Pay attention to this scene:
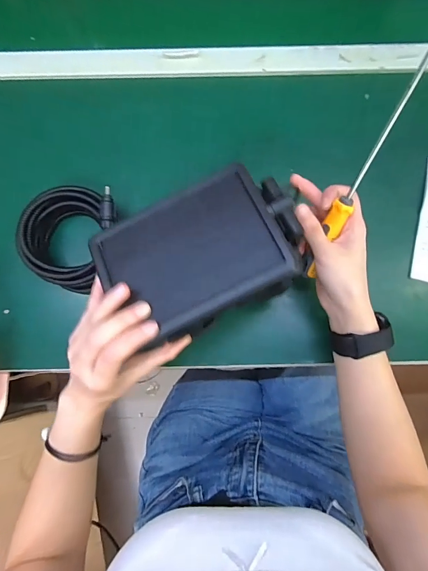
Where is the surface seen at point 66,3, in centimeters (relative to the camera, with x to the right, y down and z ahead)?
(-34.4, -67.3, 80.8)

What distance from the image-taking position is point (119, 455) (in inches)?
42.86

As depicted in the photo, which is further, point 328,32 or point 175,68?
point 328,32

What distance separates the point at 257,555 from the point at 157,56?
1.845 ft

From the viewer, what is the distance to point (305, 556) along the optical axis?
25.6 centimetres

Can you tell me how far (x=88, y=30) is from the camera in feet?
2.882

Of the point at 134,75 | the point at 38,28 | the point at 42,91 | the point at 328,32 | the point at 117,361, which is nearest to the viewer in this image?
the point at 117,361

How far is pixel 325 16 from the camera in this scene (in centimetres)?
88.7

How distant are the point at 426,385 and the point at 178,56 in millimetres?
1076

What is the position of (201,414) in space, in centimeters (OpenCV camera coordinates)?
(-1.4, 19.0, 52.3)

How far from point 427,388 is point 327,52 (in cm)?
96.5

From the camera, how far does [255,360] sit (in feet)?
1.480

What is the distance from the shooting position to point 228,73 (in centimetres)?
46.9

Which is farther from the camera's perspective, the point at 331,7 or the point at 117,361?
the point at 331,7

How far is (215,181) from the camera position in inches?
12.40

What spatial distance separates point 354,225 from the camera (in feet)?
1.084

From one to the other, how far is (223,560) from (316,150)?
1.652 feet

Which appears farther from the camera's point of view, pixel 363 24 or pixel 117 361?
pixel 363 24

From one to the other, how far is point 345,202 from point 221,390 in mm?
354

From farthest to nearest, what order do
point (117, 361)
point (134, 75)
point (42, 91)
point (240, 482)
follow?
point (42, 91) > point (134, 75) > point (240, 482) > point (117, 361)

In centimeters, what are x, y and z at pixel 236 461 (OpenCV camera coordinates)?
(3.4, 22.9, 46.0)

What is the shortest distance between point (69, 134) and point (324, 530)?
0.616m

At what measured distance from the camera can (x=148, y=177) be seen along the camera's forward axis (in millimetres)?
575
